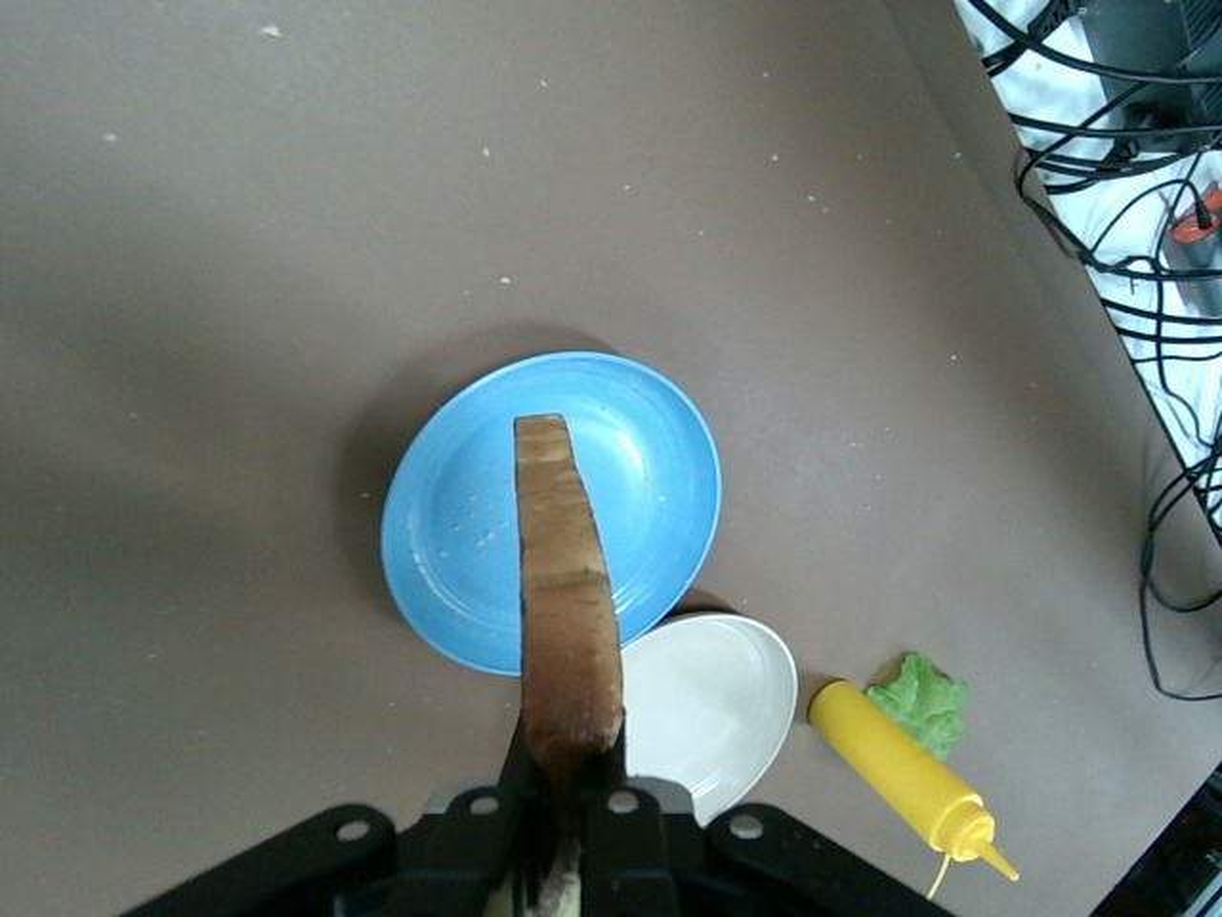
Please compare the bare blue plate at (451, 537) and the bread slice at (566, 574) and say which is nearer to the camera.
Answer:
the bread slice
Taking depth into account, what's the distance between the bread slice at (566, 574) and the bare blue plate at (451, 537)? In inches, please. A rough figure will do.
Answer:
about 11 inches
